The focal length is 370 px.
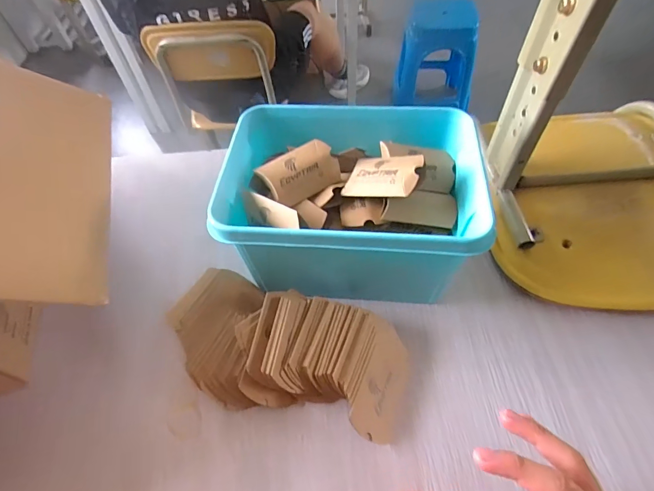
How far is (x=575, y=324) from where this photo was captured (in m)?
0.435

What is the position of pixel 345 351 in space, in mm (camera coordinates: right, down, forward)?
(19, 111, 393)

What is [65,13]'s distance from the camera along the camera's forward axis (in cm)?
217.9

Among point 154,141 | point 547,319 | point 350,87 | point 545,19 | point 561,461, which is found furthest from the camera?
point 154,141

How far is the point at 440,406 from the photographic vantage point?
1.329ft

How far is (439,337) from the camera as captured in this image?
447 millimetres

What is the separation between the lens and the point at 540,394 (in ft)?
1.323

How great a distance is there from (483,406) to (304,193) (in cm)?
29.9

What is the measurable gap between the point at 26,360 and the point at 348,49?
5.221 feet

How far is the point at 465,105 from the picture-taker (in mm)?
1682

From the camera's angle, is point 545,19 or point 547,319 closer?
point 545,19

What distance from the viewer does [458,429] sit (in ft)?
1.287

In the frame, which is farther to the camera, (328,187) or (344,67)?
(344,67)

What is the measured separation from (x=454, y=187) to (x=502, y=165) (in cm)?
14.5

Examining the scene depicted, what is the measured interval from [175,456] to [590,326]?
0.482 m

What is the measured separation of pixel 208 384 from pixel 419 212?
29.6cm

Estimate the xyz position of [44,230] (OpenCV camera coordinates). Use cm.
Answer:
(-31.0, -1.6, 41.0)

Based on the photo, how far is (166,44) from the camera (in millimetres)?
985

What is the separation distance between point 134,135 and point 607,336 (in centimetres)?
214.9

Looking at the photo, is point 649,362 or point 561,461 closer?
point 561,461

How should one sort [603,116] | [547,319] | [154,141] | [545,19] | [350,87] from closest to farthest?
[545,19], [547,319], [603,116], [350,87], [154,141]

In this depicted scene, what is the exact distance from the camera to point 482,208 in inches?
14.10

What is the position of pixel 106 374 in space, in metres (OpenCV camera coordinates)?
(-0.264, 0.155, 0.448)
